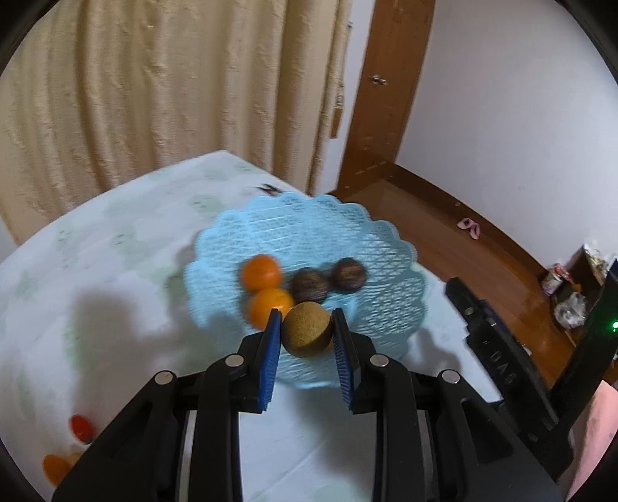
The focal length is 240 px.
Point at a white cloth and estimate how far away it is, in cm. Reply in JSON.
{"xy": [115, 247], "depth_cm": 24.8}
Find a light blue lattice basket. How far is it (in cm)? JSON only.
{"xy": [347, 231], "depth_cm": 28.0}
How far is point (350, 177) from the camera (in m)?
1.678
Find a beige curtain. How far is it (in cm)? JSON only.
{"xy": [154, 85], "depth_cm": 35.9}
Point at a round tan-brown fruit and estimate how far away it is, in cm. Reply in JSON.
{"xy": [306, 328], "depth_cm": 11.2}
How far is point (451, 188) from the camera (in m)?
1.908
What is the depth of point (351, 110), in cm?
119.8
